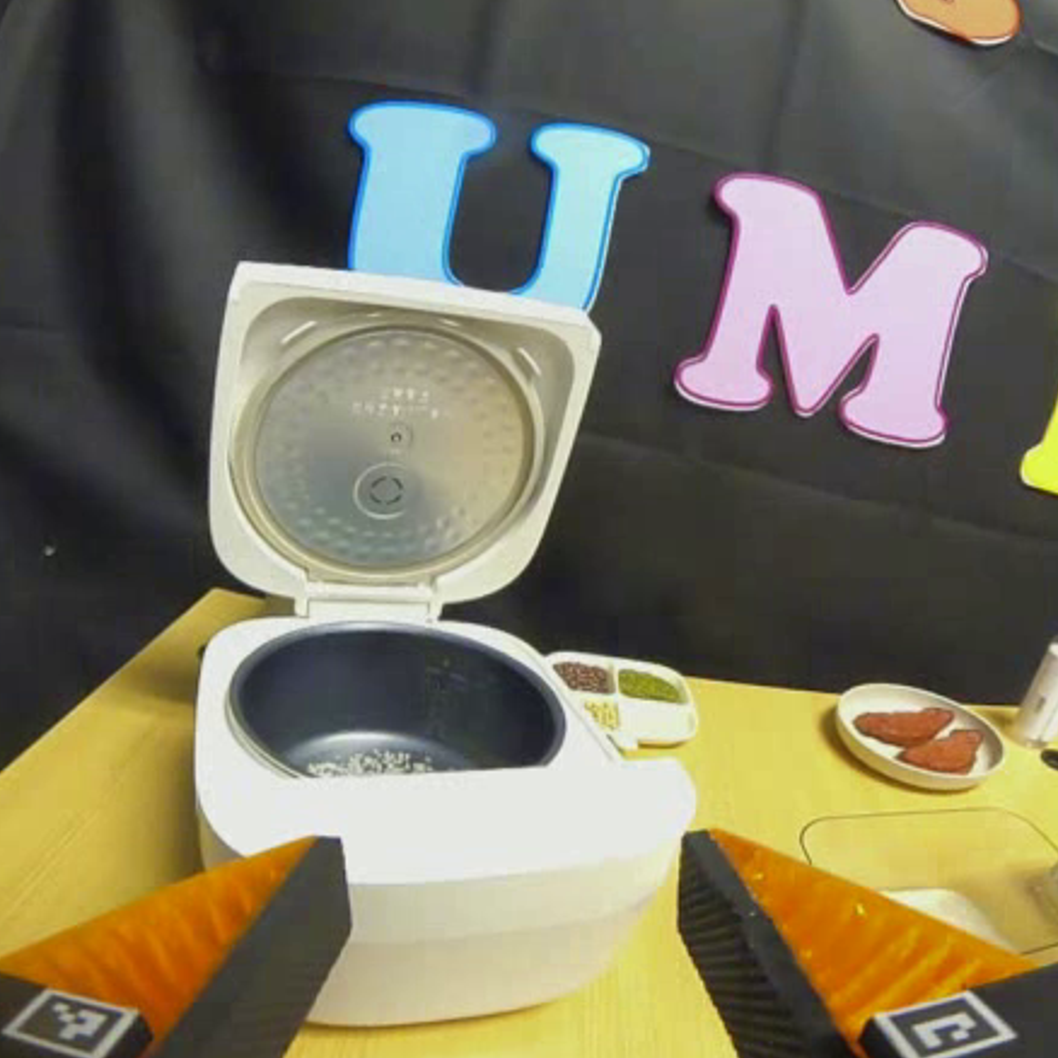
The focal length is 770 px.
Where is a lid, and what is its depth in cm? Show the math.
Pixel: (399, 387)
Endpoints: (214, 423), (560, 474)
Span in pixels = √((560 - 214)² + (474 - 423)²) = 350 px
True span ≈ 22.9 cm
Distance = focal length · true span / span in pixels = 770 · 22.9 / 350 = 50.4 cm
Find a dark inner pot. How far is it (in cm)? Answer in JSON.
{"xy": [368, 701], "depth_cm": 53.9}
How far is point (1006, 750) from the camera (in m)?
0.673
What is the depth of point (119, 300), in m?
0.793
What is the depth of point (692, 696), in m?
0.822
